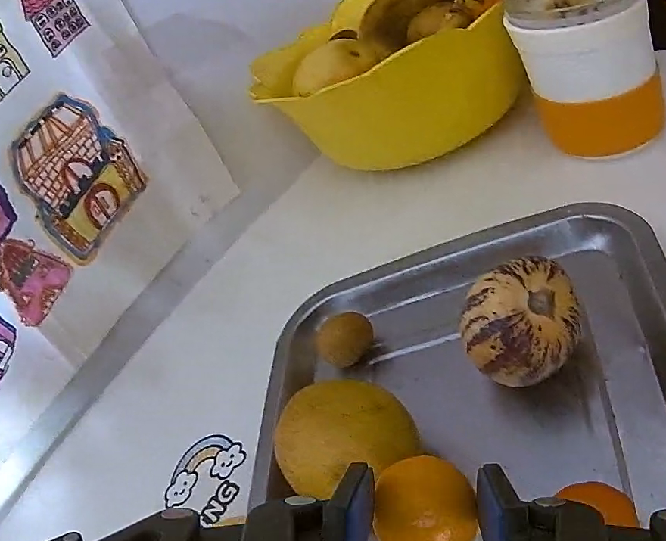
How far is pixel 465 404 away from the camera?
23.8cm

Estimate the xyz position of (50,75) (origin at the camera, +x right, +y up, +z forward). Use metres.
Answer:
(-0.195, 0.136, 0.335)

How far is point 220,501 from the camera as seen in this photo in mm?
269

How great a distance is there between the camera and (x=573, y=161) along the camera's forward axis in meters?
0.320

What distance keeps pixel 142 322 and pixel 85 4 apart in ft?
0.781

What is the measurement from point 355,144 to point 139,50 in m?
0.176

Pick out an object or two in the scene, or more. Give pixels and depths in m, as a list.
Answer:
- tray [661, 291]: 0.208 m

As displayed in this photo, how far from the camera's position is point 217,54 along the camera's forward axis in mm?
419

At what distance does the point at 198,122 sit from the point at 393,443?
31.0cm

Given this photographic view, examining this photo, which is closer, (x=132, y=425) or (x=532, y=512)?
(x=532, y=512)

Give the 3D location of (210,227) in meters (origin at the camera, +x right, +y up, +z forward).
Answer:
(-0.096, 0.035, 0.438)

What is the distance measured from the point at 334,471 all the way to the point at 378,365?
0.311 feet

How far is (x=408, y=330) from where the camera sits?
28.8 cm

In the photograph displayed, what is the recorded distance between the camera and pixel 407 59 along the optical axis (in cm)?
30.0

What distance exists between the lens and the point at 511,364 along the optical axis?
20.4 centimetres

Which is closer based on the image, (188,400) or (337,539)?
(337,539)

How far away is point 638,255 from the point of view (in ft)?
0.752
